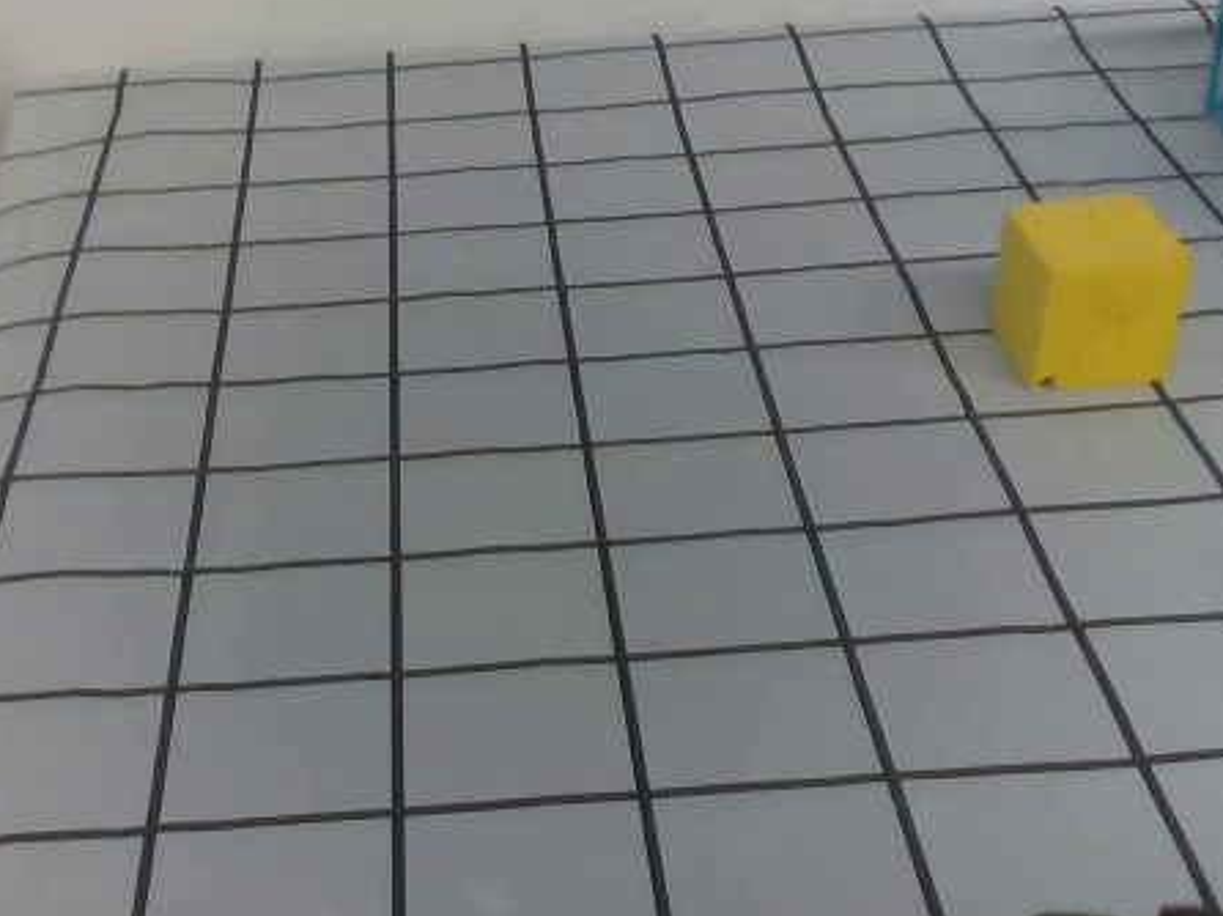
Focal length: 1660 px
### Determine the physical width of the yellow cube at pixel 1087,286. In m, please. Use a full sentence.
The real width of the yellow cube at pixel 1087,286 is roughly 0.051 m.

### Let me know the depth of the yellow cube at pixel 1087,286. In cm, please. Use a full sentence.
From the viewpoint of this photo, the yellow cube at pixel 1087,286 is 43.4 cm away.

